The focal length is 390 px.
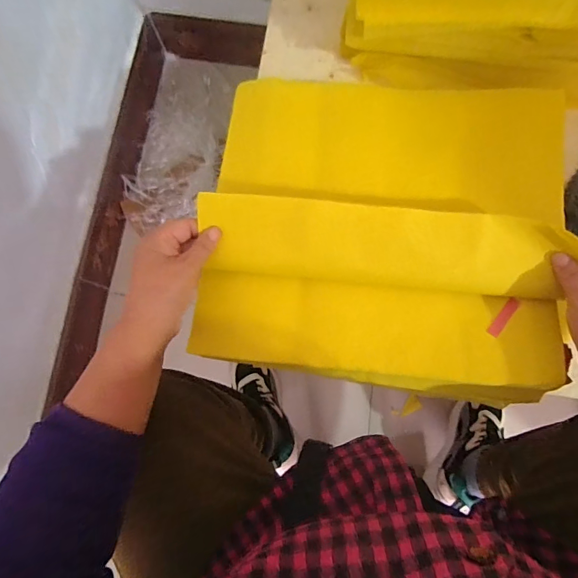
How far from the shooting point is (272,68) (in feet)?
1.638

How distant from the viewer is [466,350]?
37.0 centimetres

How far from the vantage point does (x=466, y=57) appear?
41.6cm

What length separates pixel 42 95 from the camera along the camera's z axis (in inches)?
24.97

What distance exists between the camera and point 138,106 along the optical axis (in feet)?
2.963

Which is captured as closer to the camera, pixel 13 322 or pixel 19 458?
pixel 19 458

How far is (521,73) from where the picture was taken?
0.436 metres

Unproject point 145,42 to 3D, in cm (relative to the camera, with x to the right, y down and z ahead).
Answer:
(-31.9, -55.4, 88.6)

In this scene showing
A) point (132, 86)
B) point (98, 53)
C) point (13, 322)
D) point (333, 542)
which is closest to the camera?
point (333, 542)

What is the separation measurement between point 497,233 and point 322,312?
18.3cm

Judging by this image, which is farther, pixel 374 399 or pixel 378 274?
pixel 374 399

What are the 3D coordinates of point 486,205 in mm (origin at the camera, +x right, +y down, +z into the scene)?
(205, -87, 394)

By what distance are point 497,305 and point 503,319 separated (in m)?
0.015

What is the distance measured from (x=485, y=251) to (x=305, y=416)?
0.561m

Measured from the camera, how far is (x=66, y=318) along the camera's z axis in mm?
749

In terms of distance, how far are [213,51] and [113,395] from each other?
3.087ft

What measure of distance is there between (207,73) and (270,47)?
55.1cm

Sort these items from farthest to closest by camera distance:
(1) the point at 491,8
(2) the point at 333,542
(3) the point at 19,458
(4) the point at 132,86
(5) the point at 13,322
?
(4) the point at 132,86 → (5) the point at 13,322 → (1) the point at 491,8 → (3) the point at 19,458 → (2) the point at 333,542

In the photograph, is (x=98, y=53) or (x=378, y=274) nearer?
(x=378, y=274)

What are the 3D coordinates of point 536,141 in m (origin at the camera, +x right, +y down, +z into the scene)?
(0.264, -0.158, 0.401)

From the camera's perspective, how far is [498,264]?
0.359 m

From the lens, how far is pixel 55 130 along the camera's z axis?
671mm

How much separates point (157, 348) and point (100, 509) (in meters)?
0.123
